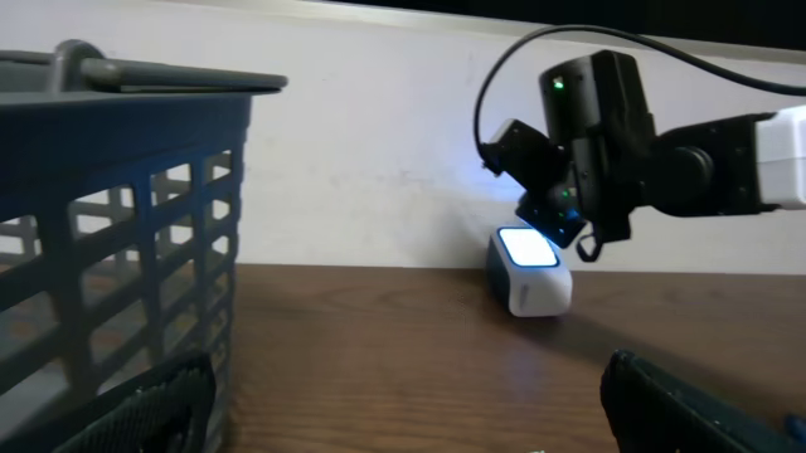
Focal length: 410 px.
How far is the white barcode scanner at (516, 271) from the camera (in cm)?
55.8
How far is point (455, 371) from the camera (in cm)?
42.7
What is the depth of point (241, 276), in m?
0.59
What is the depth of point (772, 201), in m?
0.24
